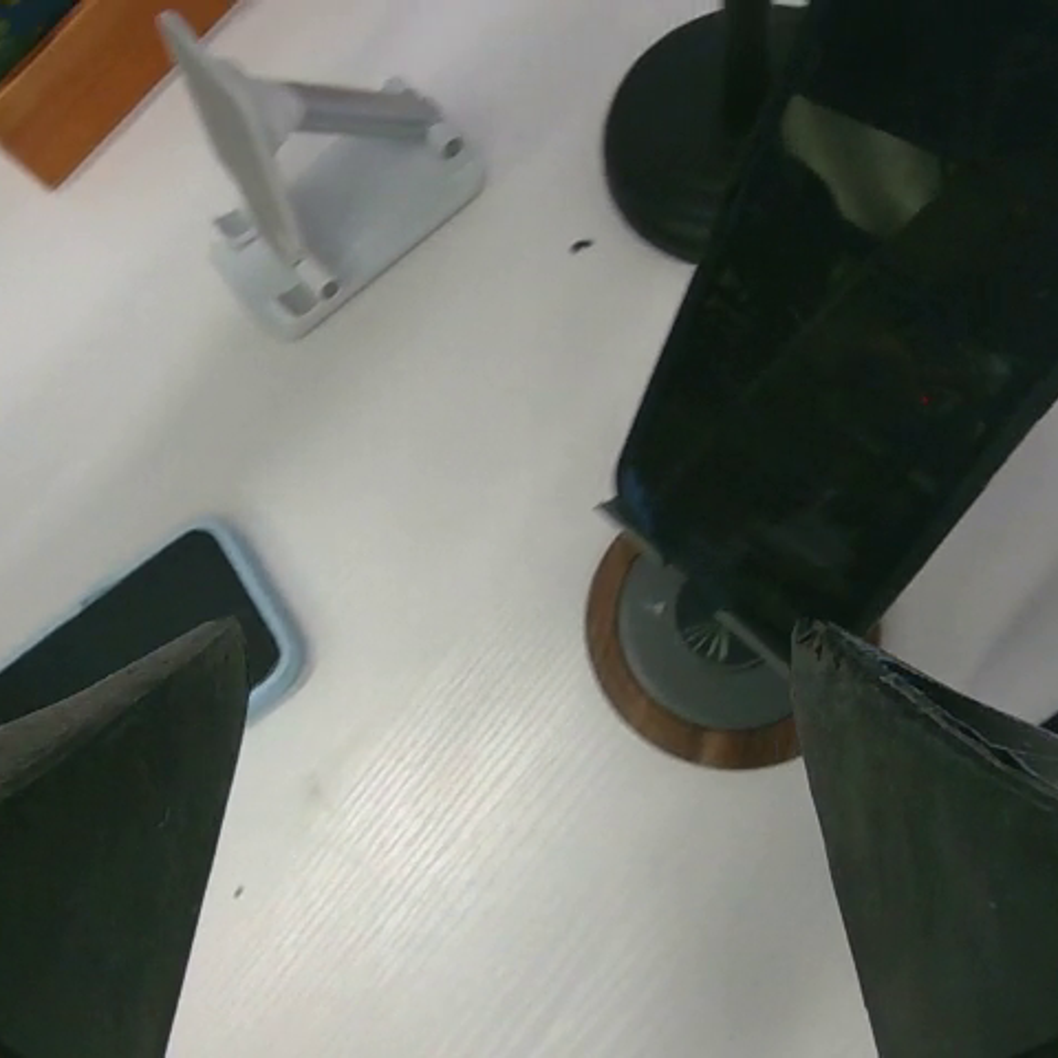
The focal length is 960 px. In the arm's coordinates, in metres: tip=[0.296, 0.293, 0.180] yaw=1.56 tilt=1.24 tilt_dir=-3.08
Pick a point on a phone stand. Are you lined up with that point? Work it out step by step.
Phone stand: pixel (327, 225)
Spot straight below the gripper: (633, 761)
Offset right in the picture ≈ -0.118 m
Offset up in the picture ≈ 0.220 m
Picture right, in the arm's axes = (cos(yaw), sin(yaw)) = (cos(1.56), sin(1.56)) = (0.011, 1.000)
Picture up, in the arm's axes = (-sin(yaw), cos(yaw)) = (-1.000, 0.011)
Move = offset right * picture right + offset up * picture up = -0.118 * (0.011, 1.000) + 0.220 * (-1.000, 0.011) = (-0.221, -0.116) m
New position = tip + move = (0.296, 0.293) + (-0.221, -0.116) = (0.075, 0.177) m
Length of the move = sqrt((-0.221)^2 + (-0.116)^2) = 0.250 m
Lined up (within 0.02 m)? 0.250 >= 0.02, so no
